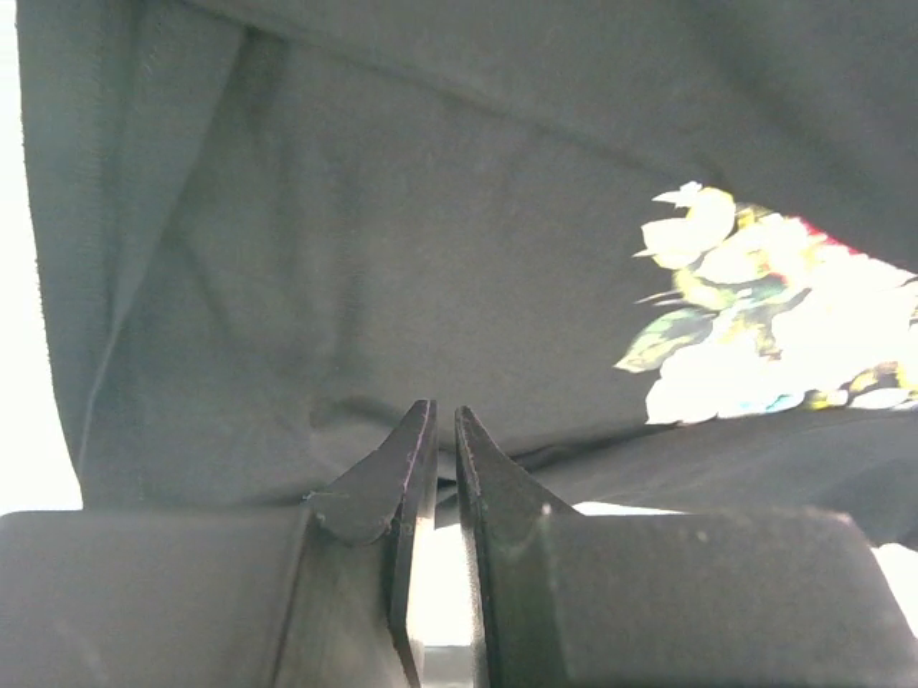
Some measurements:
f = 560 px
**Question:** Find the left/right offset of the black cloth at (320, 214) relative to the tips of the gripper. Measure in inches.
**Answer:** Left: 1.7 inches

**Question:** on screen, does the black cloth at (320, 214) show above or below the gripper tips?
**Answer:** Above

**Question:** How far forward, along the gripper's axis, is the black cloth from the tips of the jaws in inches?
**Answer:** About 3.1 inches

